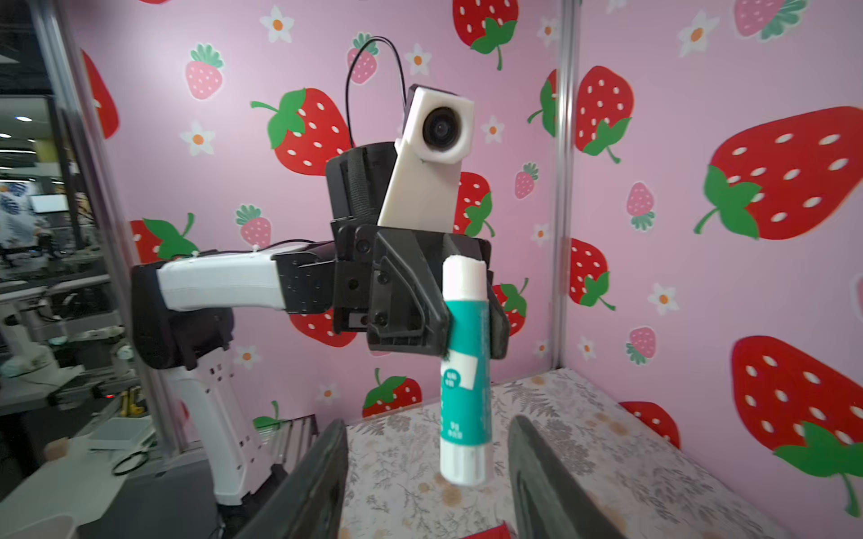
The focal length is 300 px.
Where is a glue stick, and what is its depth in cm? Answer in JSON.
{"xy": [465, 386], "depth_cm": 12.9}
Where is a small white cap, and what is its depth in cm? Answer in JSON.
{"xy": [463, 283], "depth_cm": 14.0}
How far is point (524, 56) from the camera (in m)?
0.759
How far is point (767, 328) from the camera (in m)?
0.479
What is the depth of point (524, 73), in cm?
76.7
